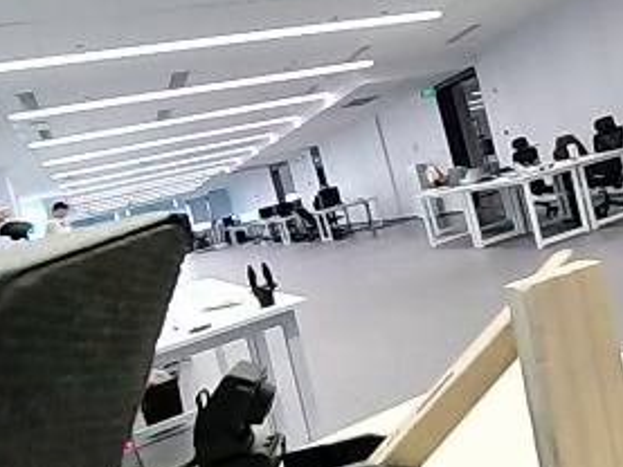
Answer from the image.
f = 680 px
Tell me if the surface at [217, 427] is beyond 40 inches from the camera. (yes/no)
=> no
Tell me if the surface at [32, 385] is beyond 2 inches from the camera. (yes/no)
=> yes
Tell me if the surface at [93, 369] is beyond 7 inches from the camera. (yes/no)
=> no
